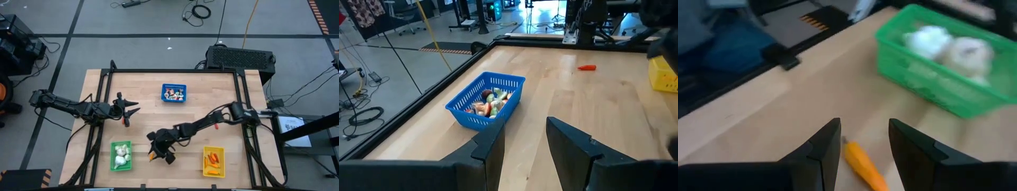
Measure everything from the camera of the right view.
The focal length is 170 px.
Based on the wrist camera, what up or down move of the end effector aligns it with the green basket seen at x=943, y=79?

up 0.9cm

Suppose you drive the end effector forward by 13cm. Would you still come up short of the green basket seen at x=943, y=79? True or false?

false

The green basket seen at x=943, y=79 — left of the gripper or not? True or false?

false

